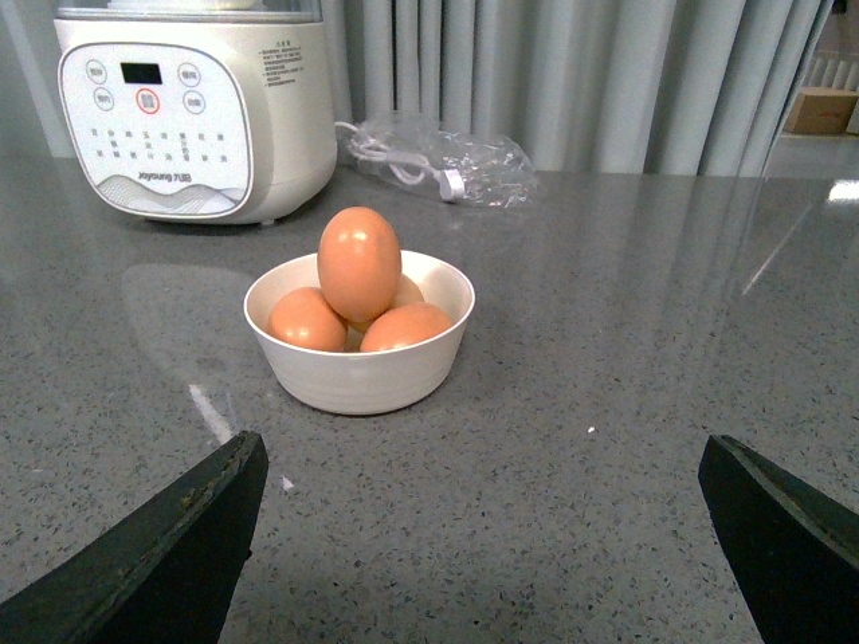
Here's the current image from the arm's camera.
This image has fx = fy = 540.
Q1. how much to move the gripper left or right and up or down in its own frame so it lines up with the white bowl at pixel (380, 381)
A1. 32 mm to the left, then 75 mm down

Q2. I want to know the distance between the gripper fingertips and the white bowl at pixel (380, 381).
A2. 150 mm

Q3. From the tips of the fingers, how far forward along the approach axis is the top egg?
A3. 165 mm

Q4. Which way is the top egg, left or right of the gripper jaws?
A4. left

